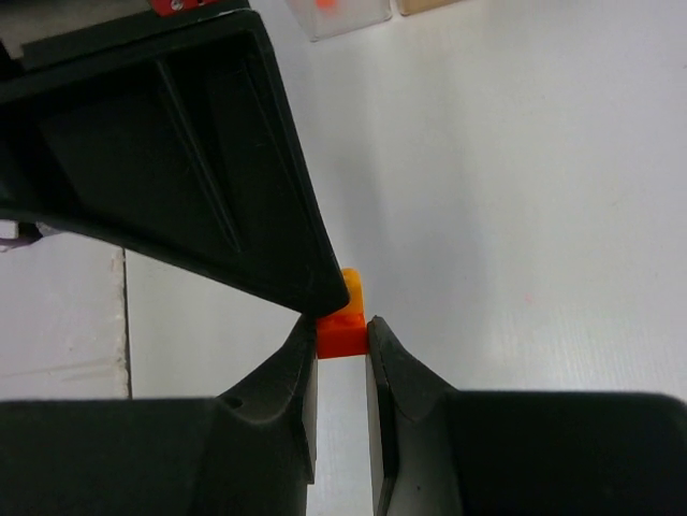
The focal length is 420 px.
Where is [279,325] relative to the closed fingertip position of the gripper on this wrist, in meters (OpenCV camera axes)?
(-0.053, 0.028, 0.186)

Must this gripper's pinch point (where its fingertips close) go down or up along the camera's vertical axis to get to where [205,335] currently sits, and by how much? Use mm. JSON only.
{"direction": "down", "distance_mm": 39}

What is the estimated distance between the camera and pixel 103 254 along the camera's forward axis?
38.3 centimetres

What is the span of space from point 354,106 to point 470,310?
18.5 centimetres

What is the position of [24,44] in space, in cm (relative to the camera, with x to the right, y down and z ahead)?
(-6.1, -4.1, 7.9)

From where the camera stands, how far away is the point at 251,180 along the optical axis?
108 mm

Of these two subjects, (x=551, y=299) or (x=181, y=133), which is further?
(x=551, y=299)

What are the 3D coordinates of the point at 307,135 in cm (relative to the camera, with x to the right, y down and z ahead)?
(-3.4, -10.4, 35.0)

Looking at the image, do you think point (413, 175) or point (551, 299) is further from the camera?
point (413, 175)

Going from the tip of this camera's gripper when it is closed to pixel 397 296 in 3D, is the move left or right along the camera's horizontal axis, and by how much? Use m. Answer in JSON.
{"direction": "right", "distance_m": 0.038}

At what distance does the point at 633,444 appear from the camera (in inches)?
1.23

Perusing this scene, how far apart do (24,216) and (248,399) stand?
0.194 feet

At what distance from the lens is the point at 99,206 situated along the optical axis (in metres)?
0.10

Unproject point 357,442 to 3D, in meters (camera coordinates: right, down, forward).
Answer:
(0.007, 0.133, 0.308)

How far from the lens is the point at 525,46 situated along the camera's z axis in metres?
0.31

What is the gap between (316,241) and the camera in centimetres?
12.0

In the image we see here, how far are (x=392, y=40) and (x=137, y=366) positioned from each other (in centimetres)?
34.8

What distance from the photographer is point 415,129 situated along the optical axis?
0.33m

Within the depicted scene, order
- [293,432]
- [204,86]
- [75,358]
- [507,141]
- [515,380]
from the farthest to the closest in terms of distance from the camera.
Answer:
[75,358] → [507,141] → [515,380] → [204,86] → [293,432]

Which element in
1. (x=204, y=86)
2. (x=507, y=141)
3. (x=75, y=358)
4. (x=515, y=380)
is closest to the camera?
(x=204, y=86)

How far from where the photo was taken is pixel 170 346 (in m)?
0.36

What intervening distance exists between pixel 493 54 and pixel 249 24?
285mm

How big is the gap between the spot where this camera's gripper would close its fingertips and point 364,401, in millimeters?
181

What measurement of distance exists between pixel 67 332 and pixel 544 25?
0.48m

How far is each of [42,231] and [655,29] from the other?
0.54 m

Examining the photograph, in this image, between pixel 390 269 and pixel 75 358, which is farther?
pixel 75 358

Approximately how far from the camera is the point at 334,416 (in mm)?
315
